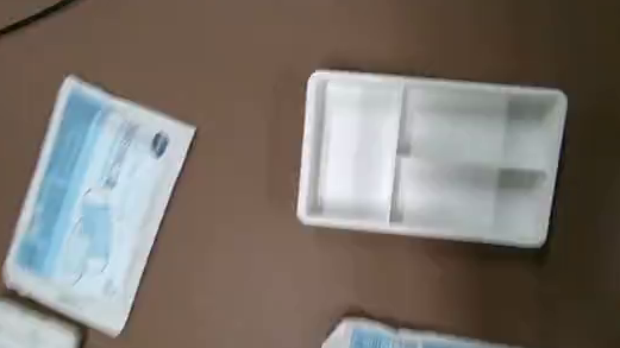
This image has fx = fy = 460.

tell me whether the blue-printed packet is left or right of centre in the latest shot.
Left.
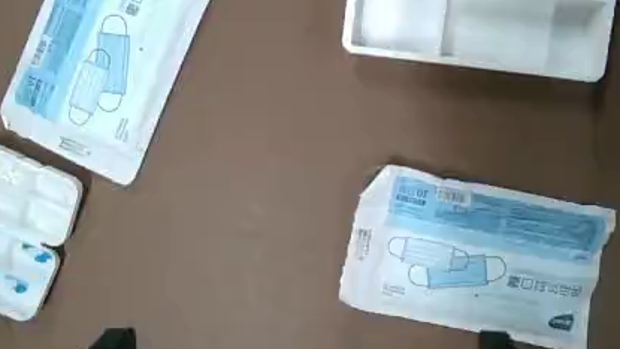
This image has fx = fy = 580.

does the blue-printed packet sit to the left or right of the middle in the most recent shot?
Right.
